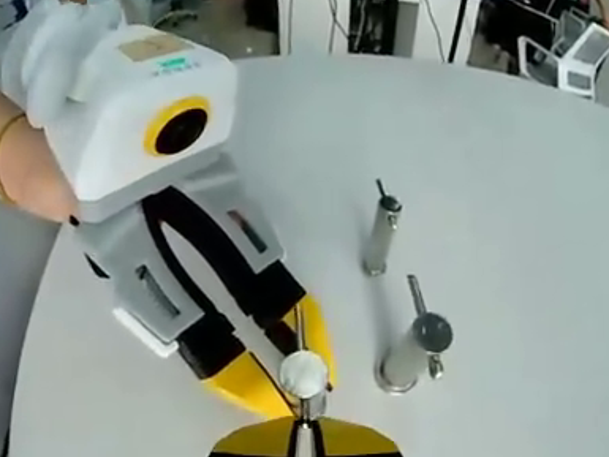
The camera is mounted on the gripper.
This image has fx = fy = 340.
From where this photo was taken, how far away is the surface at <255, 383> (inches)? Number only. 5.0
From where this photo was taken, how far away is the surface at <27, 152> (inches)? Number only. 4.8
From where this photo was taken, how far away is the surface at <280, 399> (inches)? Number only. 5.1
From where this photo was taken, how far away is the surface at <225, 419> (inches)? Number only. 6.3
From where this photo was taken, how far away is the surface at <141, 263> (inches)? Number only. 5.0
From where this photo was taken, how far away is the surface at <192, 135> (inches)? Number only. 4.6
